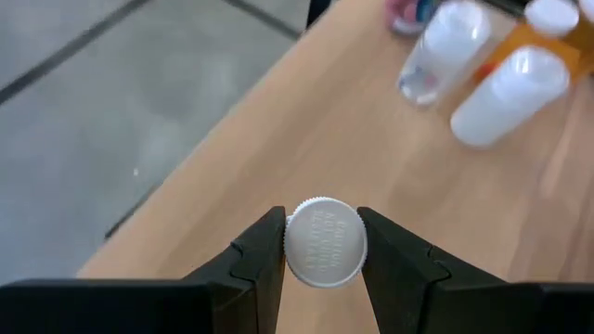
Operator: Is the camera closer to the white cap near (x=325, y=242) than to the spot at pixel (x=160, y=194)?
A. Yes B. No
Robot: A
